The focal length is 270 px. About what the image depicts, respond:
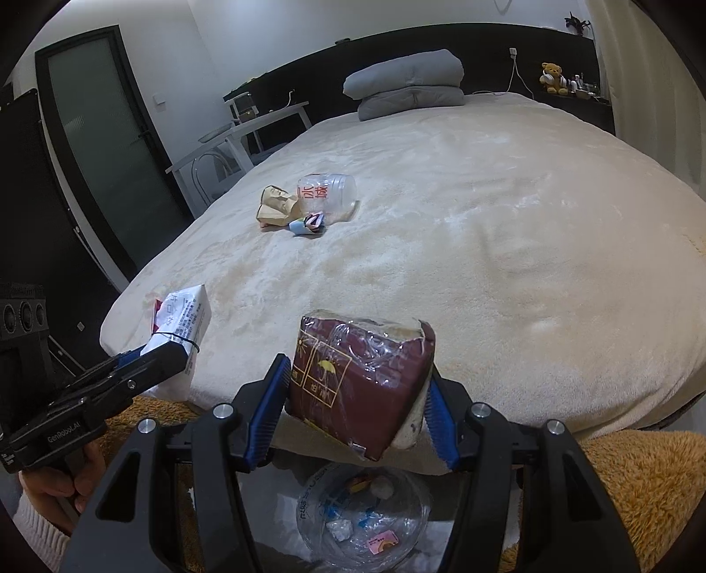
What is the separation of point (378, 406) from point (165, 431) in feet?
0.236

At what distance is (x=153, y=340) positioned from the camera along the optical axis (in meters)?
0.141

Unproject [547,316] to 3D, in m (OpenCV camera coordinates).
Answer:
(0.171, 0.021, 0.188)

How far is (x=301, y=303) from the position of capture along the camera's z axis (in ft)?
0.957

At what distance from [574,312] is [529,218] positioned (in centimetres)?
13.4

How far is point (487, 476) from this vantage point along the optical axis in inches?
1.84

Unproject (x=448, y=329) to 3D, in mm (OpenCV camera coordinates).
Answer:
(84, 31, 216)

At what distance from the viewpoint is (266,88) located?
5.330 feet

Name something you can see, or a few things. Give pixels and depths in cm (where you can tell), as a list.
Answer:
- clear trash bag [362,516]
- maroon pack [357,375]: 9.3 cm
- cream bed [507,229]: 25.9 cm

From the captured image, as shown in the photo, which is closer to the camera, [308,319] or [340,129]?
[308,319]

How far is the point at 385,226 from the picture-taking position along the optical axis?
1.088ft

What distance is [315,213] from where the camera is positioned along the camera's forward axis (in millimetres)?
391

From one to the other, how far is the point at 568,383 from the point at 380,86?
5.136ft

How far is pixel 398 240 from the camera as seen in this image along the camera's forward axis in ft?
0.990

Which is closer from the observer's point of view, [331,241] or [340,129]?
[331,241]

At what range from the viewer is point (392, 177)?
44.4 cm

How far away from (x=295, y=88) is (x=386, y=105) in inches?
34.84

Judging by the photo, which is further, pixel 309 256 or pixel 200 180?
pixel 200 180
